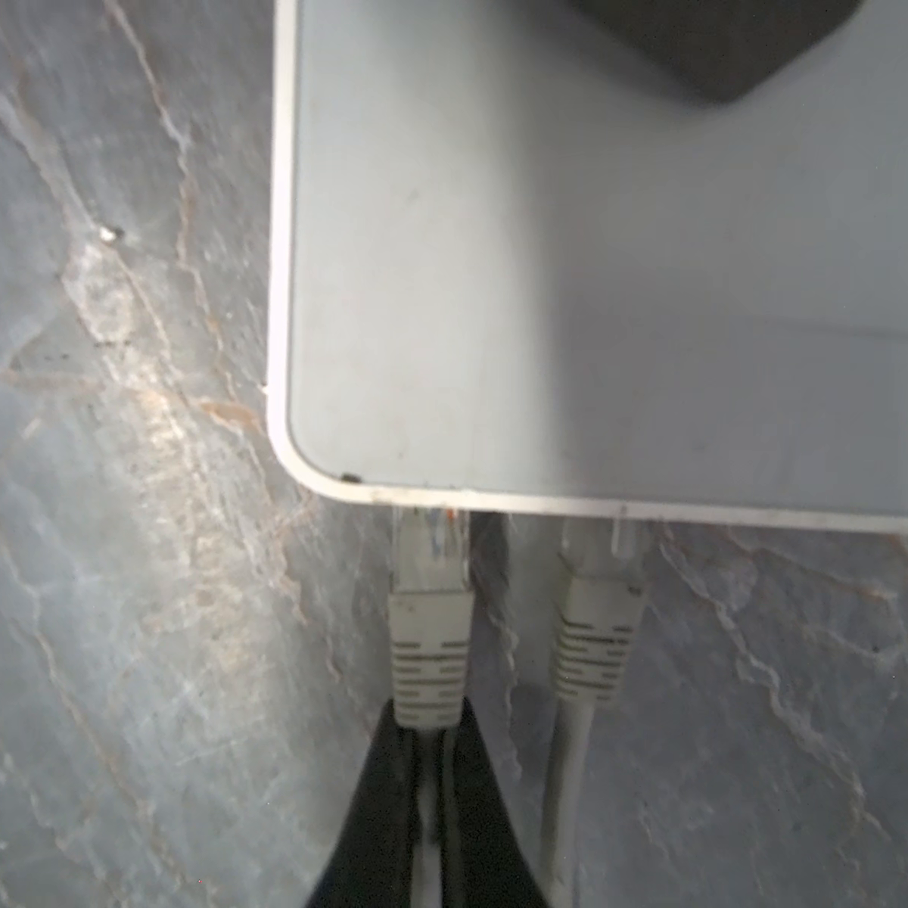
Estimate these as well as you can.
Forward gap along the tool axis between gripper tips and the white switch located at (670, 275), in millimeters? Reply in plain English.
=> The approach-axis offset between the TCP and the white switch located at (670, 275) is 11 millimeters.
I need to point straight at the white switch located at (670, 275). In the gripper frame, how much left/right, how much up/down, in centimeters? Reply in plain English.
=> The alignment correction needed for the white switch located at (670, 275) in the gripper's frame is 3.6 centimeters to the right and 7.4 centimeters up.
